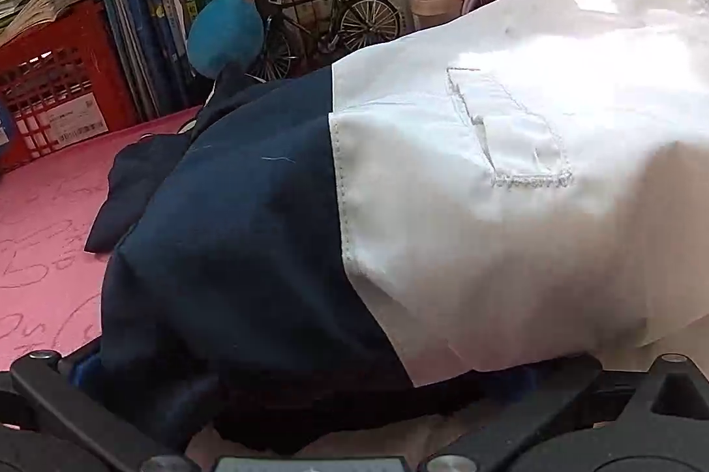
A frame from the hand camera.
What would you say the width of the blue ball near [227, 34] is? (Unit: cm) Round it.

7 centimeters

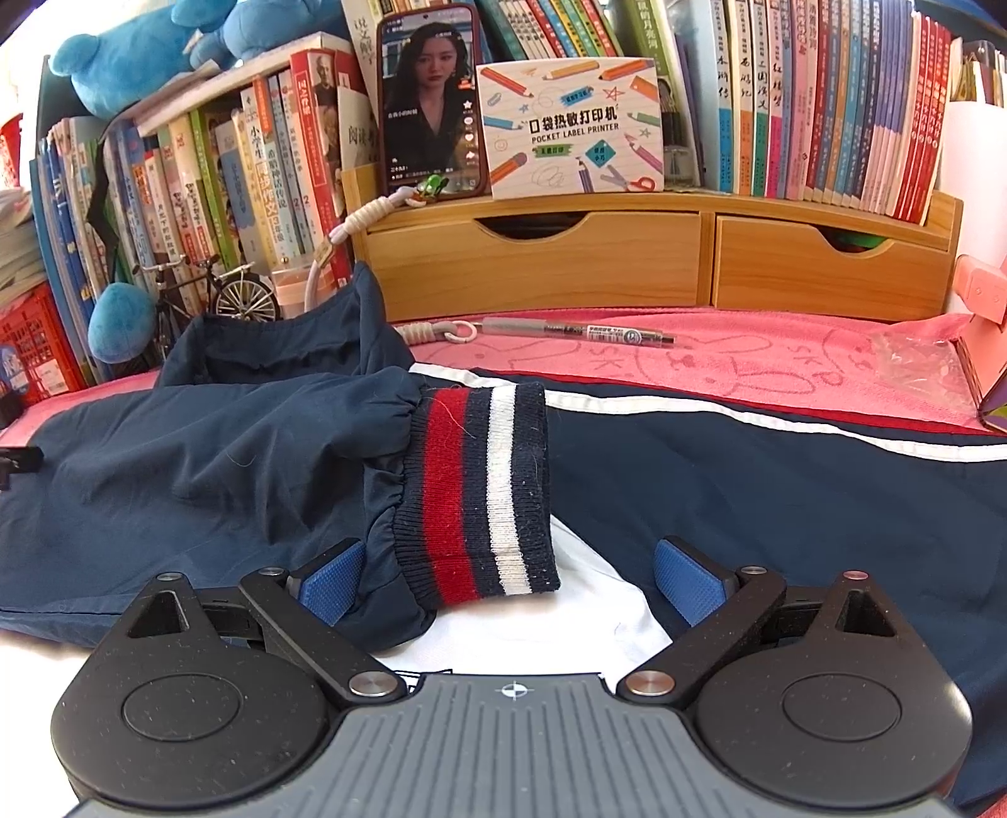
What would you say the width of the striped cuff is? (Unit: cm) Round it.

5 centimeters

